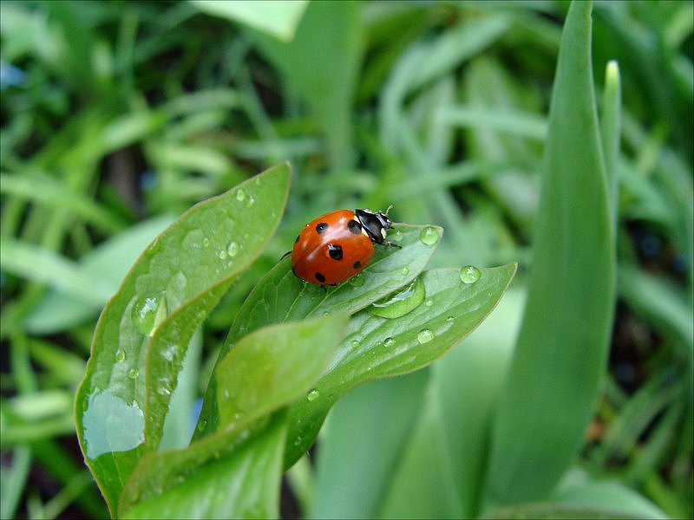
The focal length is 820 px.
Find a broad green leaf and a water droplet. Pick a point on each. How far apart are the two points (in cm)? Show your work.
Broad green leaf: pixel (323, 301), depth ~ 5.1 cm
Water droplet: pixel (105, 422), depth ~ 4.9 cm
Offset across the image ~ 1.5 cm
Depth offset = 5.1 - 4.9 = 0.2 cm
Total distance = sqrt(offset across the image**2 + depth offset**2) = sqrt(1.5**2 + 0.2**2) = 1.5 cm
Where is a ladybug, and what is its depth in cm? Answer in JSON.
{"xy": [338, 245], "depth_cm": 6.0}
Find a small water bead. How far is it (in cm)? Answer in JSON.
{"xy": [400, 301], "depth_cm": 5.0}
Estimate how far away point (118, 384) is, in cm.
4.9
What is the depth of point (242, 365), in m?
0.04
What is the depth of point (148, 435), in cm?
4.8
